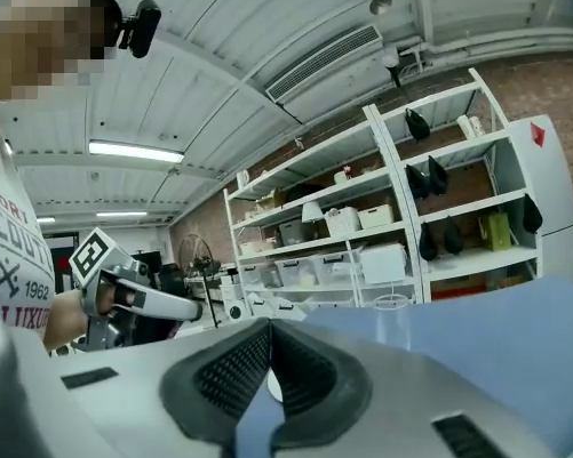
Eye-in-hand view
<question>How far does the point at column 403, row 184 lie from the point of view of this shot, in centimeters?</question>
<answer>about 110.1 centimeters</answer>
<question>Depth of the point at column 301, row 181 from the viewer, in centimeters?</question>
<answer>about 220.3 centimeters</answer>
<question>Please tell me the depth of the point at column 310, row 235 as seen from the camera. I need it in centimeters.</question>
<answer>about 174.7 centimeters</answer>
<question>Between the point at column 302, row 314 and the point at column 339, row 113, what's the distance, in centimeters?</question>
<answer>about 231.8 centimeters</answer>
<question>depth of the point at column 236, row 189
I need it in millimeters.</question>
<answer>about 3111 millimeters</answer>
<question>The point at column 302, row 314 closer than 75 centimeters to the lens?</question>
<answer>no</answer>
